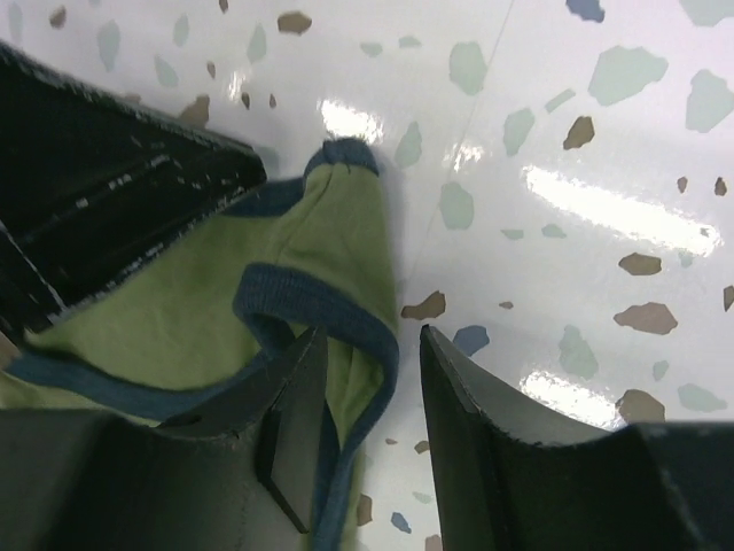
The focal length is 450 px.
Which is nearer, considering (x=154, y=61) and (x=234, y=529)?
(x=234, y=529)

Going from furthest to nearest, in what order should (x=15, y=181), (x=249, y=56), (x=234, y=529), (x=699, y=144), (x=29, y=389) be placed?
(x=29, y=389) → (x=249, y=56) → (x=699, y=144) → (x=15, y=181) → (x=234, y=529)

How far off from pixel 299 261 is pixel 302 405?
0.065m

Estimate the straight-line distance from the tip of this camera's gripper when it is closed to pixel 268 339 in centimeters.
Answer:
4.7

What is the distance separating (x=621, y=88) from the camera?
0.502 feet

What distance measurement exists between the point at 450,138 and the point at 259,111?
3.08 inches

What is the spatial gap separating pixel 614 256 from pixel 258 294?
12.8 centimetres

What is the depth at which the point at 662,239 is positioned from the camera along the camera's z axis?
160 mm

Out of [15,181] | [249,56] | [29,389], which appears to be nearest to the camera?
[15,181]

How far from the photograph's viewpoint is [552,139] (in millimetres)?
161

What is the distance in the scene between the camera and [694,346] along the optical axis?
0.164 m

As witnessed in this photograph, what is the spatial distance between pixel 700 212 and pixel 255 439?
0.543ft

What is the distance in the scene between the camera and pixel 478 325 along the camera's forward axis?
0.593 feet

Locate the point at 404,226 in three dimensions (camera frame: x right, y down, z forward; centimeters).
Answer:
(1.1, -2.2, 18.0)

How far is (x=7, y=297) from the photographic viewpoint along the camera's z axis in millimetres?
107

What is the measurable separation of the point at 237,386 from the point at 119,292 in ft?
0.499

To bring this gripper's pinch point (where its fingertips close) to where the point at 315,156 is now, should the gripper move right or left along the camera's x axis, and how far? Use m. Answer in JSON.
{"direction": "left", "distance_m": 0.020}

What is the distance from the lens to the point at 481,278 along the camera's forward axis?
0.177 metres

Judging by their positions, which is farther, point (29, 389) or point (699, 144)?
point (29, 389)

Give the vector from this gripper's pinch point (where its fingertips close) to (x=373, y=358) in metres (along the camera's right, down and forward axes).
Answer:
(0.000, 0.011, 0.025)

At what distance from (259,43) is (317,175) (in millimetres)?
67

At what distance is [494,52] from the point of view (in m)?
0.160

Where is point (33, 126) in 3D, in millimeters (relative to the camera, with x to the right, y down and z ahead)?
(-84, -38, 109)

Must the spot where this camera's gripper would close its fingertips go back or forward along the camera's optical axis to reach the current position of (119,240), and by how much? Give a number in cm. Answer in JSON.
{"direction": "back", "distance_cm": 1.9}

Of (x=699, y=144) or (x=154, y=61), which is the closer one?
(x=699, y=144)

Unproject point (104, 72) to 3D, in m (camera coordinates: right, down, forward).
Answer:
(-0.119, -0.092, 0.196)

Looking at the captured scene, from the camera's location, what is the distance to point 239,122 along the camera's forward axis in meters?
0.186
